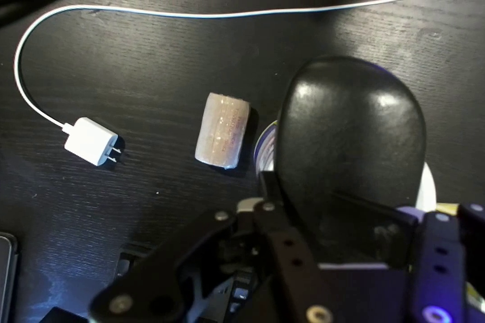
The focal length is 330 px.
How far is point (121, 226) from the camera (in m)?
0.430
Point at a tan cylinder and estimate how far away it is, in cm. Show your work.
Position in the image: (223, 130)
Endpoints: (213, 165), (230, 97)
Span in the image = √((230 − 213)² + (165 − 97)²) = 70 px
Real span ≈ 7.7 cm
Depth = focal length × real span / span in the image = 330 × 7.7 / 70 = 36.3 cm
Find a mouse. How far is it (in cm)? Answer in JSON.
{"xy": [352, 130], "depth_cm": 14.9}
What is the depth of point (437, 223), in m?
0.115
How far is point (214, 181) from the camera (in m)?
0.419
